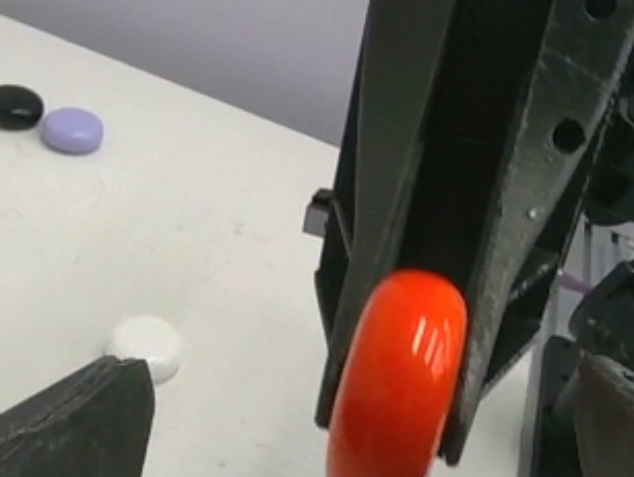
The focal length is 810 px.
Prompt: i need the depth for the surface at 620,257
Answer in centimeters. Roughly is fine. Tell me briefly.
Response: Somewhere near 79 cm.

Prompt: Figure out whether the surface at 587,96 or the surface at 308,40 is nearer the camera. Tell me briefly.
Response: The surface at 587,96 is closer.

Prompt: What's the as-the-crow-flies distance from the surface at 424,242 to the surface at 219,224? Answer in centimeters. Roughly is fine. Tell me briefly.
Response: About 45 cm.

Prompt: Depth reading at the surface at 300,139? Answer in centimeters. Roughly is fine. Tell me briefly.
Response: Approximately 80 cm.

Prompt: how far behind the surface at 424,242, depth-wise, is the surface at 219,224? Answer in centimeters. Roughly is fine. Tell me briefly.
Response: The gap is 44 cm.

Prompt: Give me the depth of the surface at 395,300. Answer in centimeters. Roughly is fine. Tell me briefly.
Response: The depth is 15 cm.

